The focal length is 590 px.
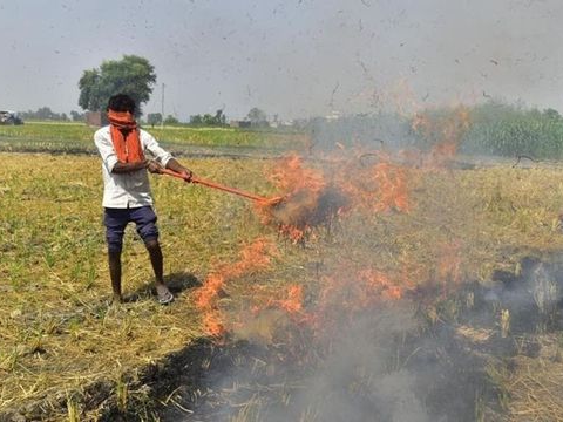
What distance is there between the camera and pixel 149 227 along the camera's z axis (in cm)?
499

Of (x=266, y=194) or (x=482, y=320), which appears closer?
(x=482, y=320)

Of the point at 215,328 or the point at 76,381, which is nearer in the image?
the point at 76,381

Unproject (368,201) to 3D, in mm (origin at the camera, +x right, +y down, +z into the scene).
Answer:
(1007, -116, 6934)

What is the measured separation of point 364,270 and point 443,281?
2.58 feet

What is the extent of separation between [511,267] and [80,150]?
18.1m

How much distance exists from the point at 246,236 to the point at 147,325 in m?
2.83

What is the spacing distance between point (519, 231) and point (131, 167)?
19.9 ft

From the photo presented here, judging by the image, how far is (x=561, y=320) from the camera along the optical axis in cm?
533

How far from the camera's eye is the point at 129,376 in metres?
3.71

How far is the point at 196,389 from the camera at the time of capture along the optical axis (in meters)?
3.94

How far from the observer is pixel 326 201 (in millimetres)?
6809

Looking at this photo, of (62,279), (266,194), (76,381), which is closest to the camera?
(76,381)

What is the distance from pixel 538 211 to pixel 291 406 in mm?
7637

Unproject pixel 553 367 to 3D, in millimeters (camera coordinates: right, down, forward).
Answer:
(1980, 1144, 4453)

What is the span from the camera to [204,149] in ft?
82.2

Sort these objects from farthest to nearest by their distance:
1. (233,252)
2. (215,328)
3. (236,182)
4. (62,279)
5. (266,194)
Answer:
1. (236,182)
2. (266,194)
3. (233,252)
4. (62,279)
5. (215,328)

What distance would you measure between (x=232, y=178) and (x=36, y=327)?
892 cm

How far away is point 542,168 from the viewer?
68.2 ft

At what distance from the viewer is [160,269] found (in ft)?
16.8

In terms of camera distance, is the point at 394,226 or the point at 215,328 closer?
the point at 215,328

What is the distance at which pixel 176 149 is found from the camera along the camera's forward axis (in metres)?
24.3

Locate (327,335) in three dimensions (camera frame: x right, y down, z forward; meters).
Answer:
(0.36, 0.97, 4.64)
